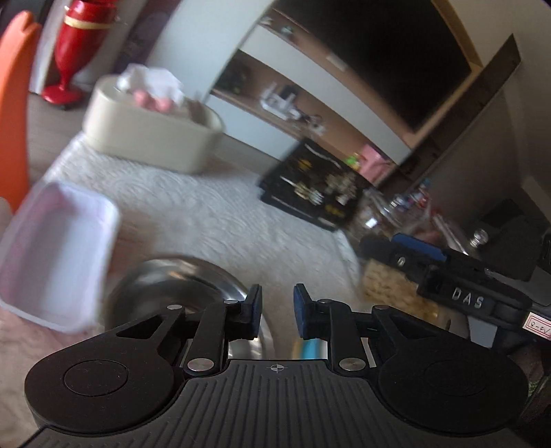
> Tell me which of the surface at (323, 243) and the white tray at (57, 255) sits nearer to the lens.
white tray at (57, 255)
